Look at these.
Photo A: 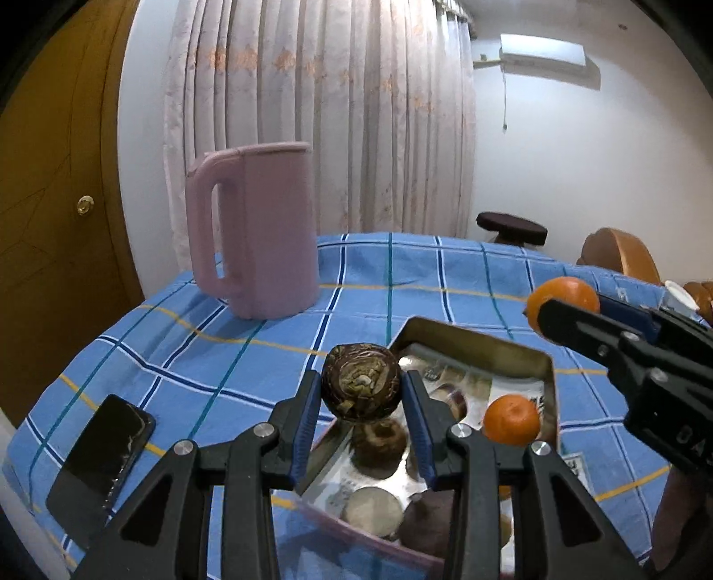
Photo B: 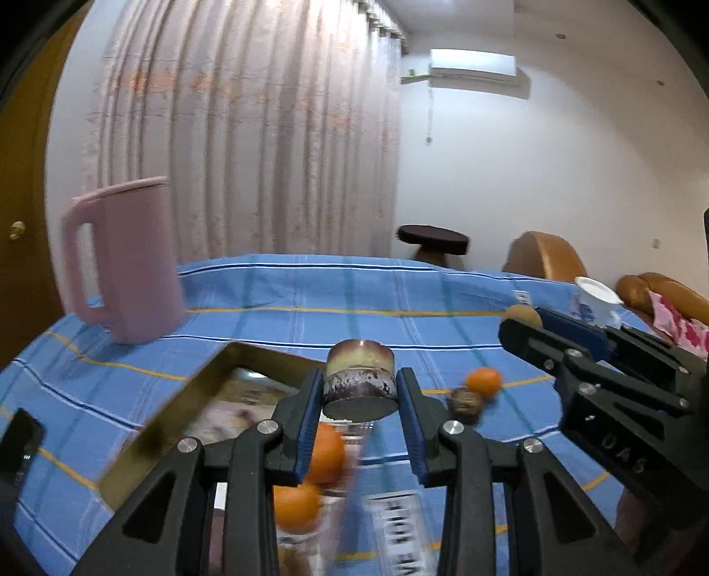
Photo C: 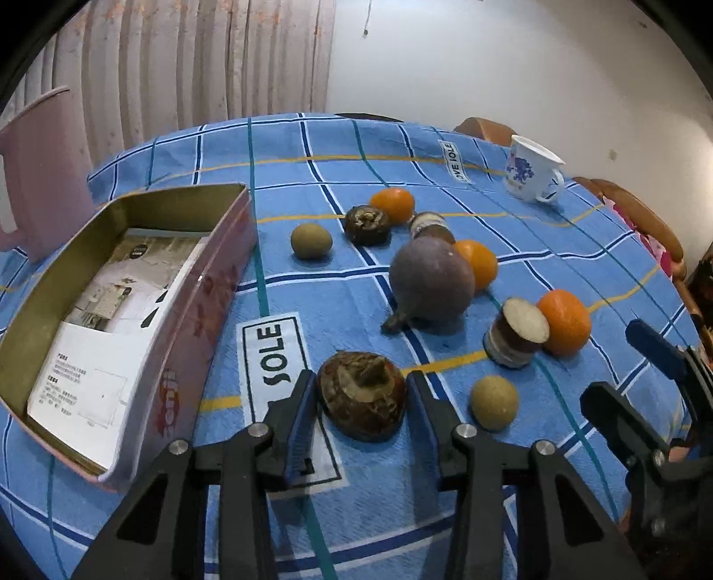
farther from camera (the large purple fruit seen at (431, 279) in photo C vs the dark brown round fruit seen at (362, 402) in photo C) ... the large purple fruit
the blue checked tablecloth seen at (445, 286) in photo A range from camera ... 39 cm
